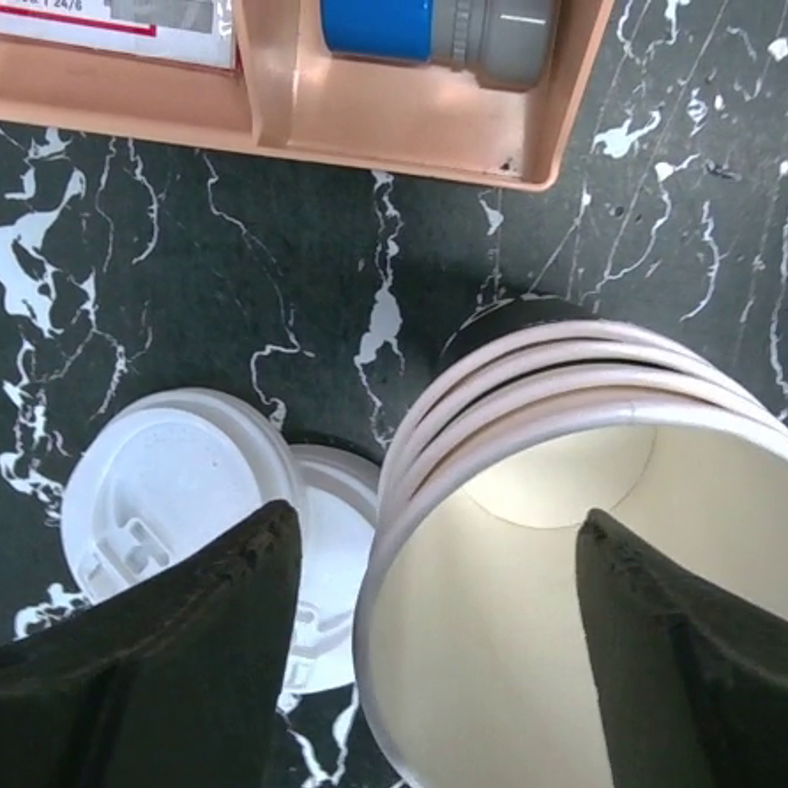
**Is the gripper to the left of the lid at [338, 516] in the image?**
no

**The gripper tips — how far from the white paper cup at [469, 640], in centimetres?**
3.3

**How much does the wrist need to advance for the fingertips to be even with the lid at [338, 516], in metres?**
0.063

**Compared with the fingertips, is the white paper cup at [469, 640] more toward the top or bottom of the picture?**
bottom

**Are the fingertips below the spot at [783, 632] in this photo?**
no

